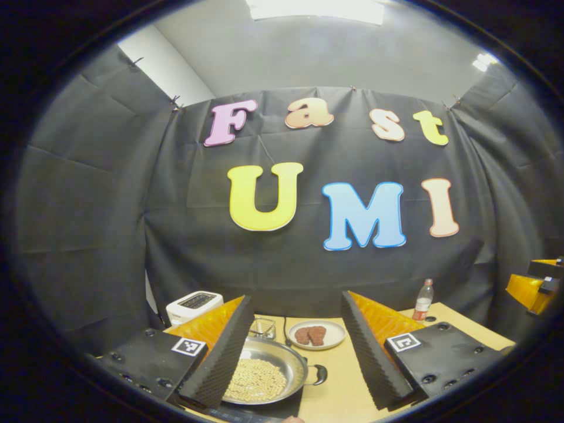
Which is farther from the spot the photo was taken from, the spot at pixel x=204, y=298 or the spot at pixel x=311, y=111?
spot at pixel x=311, y=111
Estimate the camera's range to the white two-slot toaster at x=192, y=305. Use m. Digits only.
0.514
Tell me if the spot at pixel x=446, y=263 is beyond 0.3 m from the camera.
Yep.
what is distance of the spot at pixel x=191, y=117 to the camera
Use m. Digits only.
1.042
